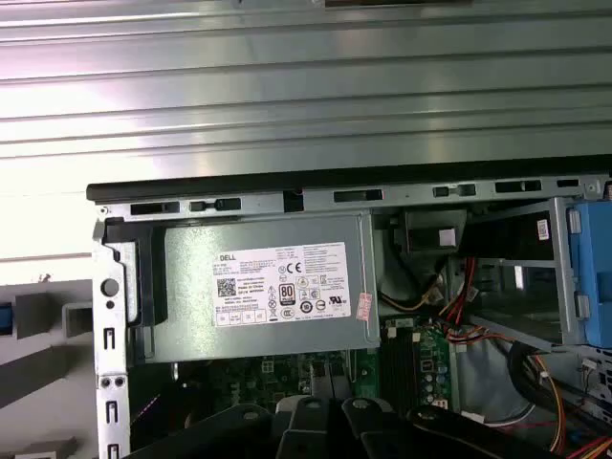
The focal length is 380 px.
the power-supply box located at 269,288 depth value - 0.22 m
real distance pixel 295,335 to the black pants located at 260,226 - can't see any black pants
